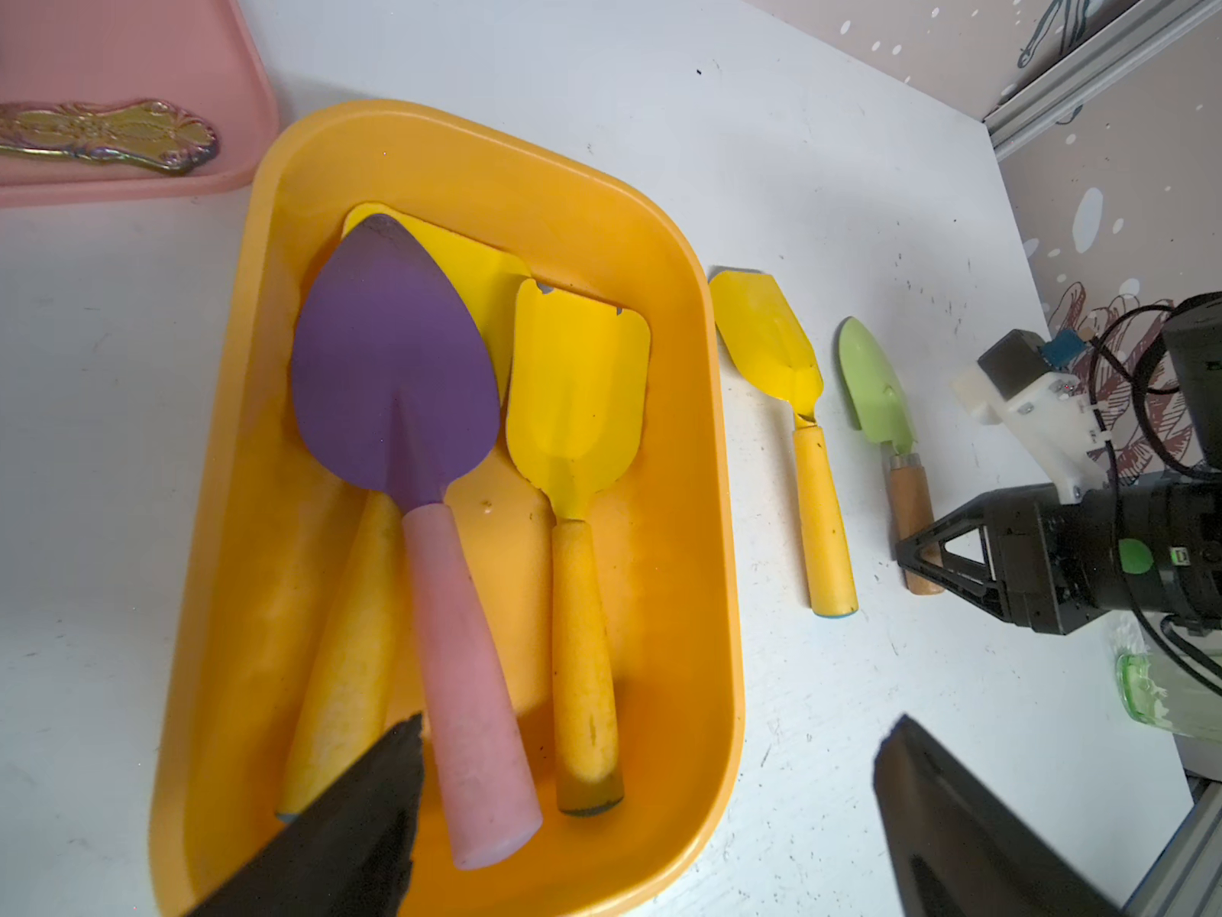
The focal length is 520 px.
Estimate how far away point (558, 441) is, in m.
0.23
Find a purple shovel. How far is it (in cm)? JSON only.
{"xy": [398, 409], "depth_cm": 19.4}
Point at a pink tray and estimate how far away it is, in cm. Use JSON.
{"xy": [51, 49], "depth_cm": 18.2}
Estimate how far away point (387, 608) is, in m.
0.17
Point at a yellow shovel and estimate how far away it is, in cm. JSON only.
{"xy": [581, 345], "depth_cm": 23.8}
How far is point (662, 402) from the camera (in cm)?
25.0
